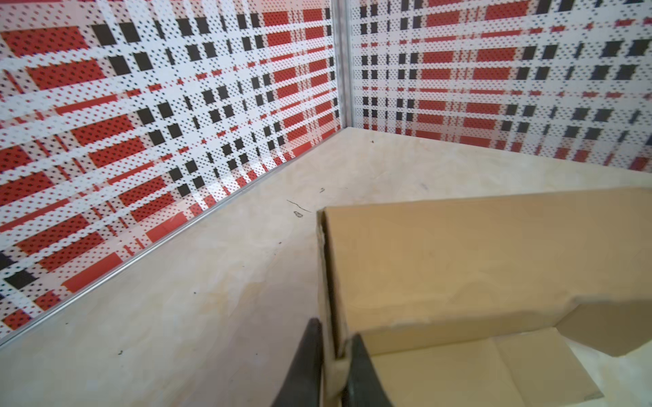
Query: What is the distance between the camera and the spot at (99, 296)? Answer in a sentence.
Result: That's 0.311 m.
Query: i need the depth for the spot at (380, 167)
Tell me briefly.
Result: Roughly 0.492 m.
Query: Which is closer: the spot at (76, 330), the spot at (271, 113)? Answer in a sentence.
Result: Pretty sure it's the spot at (76, 330).
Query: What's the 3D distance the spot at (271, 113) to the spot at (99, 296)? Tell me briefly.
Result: Roughly 0.435 m.
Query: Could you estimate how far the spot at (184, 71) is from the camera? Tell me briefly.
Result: About 0.391 m.
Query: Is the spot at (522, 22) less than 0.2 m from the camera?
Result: no
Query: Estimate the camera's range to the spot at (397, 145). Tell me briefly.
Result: Looks like 0.567 m.
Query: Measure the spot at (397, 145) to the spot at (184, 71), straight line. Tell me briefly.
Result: Looks like 0.457 m.
